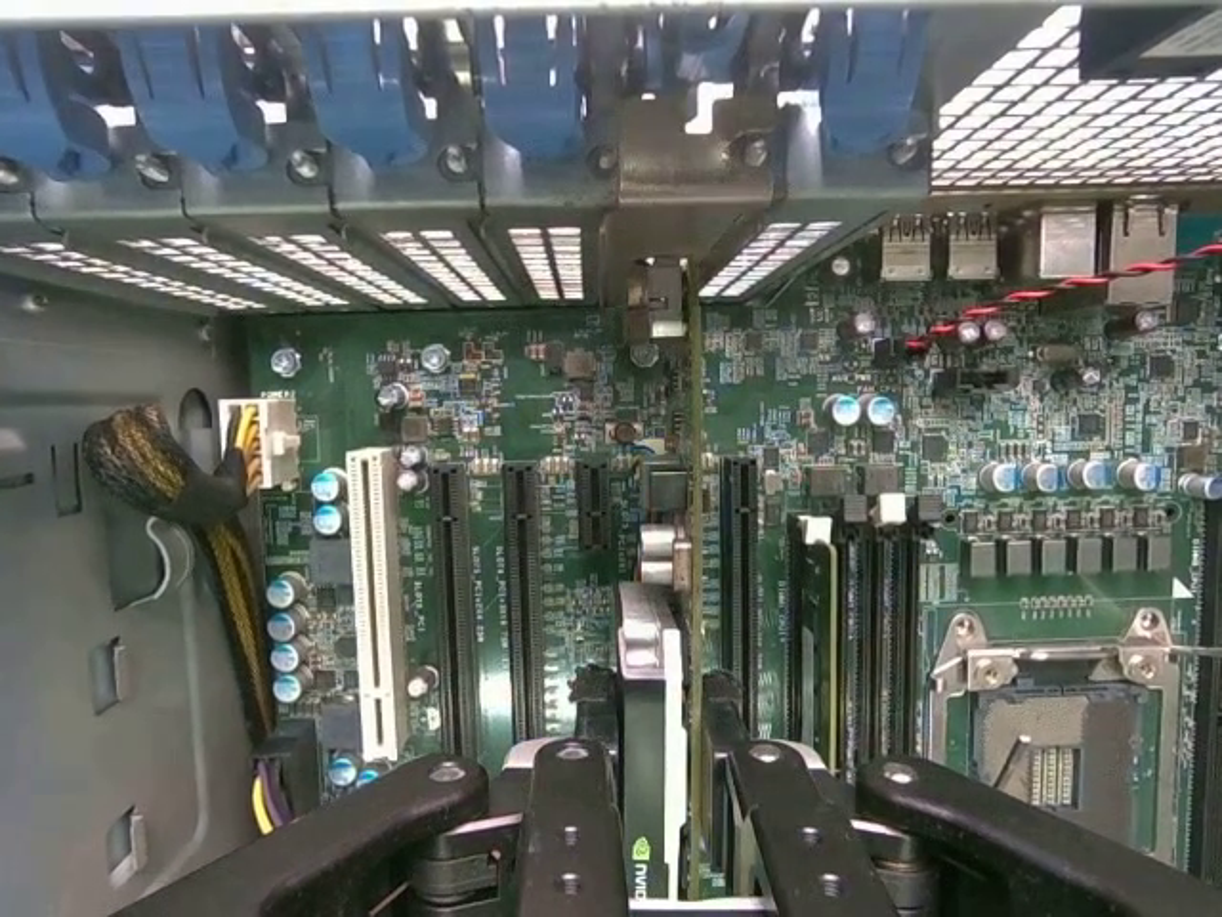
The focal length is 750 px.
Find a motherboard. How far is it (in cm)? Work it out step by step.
Position in the image: (951, 533)
Endpoints: (264, 538), (1200, 563)
Span in pixels = √((1200 − 264)² + (563 − 538)²) = 936 px
Actual span ≈ 27.5 cm
Depth = focal length × actual span / span in pixels = 750 × 27.5 / 936 = 22.0 cm
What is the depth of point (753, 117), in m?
0.102
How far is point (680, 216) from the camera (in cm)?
11.3
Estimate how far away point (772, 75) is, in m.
0.100
